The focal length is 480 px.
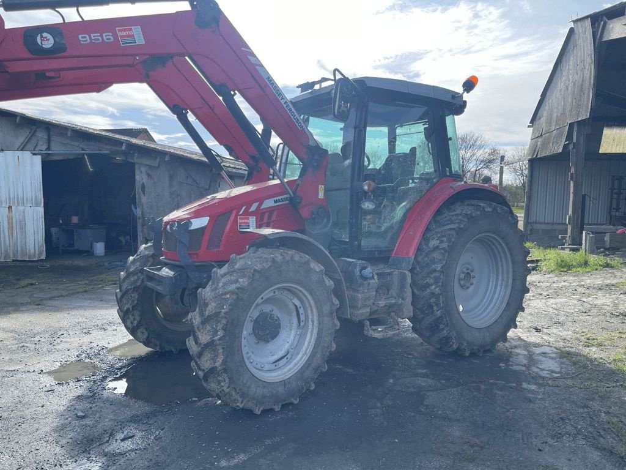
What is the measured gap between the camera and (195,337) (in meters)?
3.36

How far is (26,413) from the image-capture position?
12.2ft

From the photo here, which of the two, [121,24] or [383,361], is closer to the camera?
[121,24]

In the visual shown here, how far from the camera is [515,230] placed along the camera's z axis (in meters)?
5.22

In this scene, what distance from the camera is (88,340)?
5699 mm

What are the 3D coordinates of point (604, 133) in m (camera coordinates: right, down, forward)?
(10.99, -3.83, 17.94)

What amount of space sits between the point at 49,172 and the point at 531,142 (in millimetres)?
17301

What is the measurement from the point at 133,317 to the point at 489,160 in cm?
4146

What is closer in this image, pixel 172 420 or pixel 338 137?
pixel 172 420

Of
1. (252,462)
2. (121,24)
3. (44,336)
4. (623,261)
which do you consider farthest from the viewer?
(623,261)

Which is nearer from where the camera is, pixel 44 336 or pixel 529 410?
pixel 529 410

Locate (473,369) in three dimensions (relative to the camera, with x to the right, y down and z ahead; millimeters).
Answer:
(1523, 1280, 4523)

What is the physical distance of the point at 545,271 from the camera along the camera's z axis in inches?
392

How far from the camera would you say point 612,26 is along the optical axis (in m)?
10.9

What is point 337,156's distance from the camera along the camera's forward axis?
4.69m

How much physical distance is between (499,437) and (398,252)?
1823 mm

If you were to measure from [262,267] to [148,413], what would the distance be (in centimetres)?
149

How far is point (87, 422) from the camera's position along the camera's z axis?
357 centimetres

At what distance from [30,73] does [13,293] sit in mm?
6781

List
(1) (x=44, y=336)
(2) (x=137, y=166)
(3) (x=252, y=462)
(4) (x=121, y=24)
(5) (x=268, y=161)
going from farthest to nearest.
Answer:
(2) (x=137, y=166)
(1) (x=44, y=336)
(5) (x=268, y=161)
(4) (x=121, y=24)
(3) (x=252, y=462)

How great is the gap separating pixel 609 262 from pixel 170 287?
9540 millimetres

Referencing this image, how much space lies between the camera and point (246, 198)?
4133mm

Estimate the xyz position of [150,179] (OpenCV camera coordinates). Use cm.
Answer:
(-450, -153, 1322)
